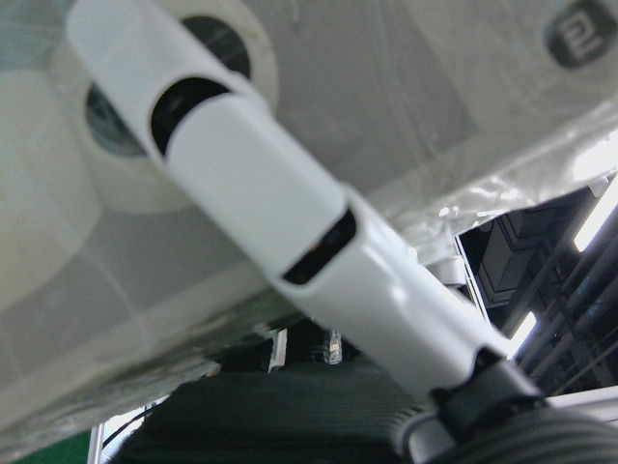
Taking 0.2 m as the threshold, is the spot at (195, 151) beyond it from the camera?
No.
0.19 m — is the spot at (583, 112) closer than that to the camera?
Yes.
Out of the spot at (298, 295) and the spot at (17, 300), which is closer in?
The spot at (298, 295).
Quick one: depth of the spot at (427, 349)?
About 0.077 m.
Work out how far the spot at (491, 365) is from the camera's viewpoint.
About 0.078 m.
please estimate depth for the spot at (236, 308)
About 0.103 m.
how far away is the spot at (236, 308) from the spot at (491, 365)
About 0.055 m.
